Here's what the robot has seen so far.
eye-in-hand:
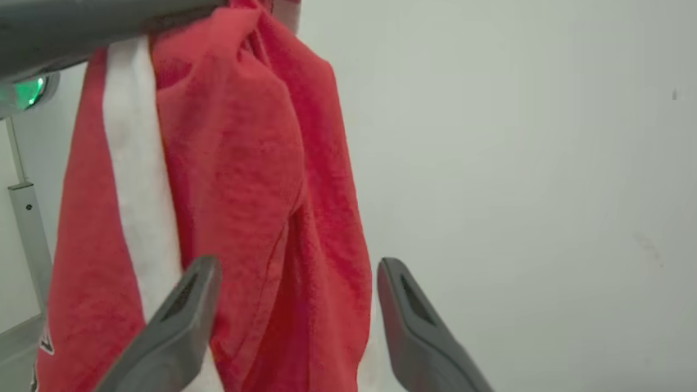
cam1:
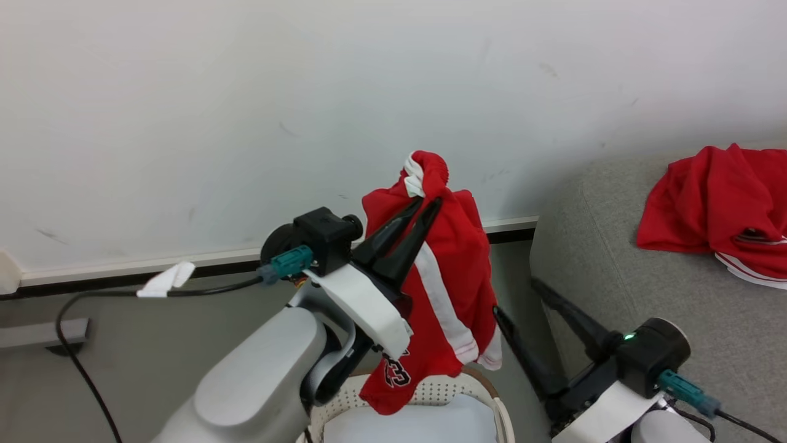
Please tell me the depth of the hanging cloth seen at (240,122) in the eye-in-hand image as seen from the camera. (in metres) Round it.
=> 0.13
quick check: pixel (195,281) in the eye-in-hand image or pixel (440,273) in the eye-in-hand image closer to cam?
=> pixel (195,281) in the eye-in-hand image
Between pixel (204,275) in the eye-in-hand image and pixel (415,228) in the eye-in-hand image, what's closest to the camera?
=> pixel (204,275) in the eye-in-hand image
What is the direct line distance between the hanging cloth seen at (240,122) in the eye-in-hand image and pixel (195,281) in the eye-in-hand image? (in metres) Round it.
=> 0.06
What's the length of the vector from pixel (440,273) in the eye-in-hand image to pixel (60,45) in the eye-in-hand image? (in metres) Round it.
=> 0.54
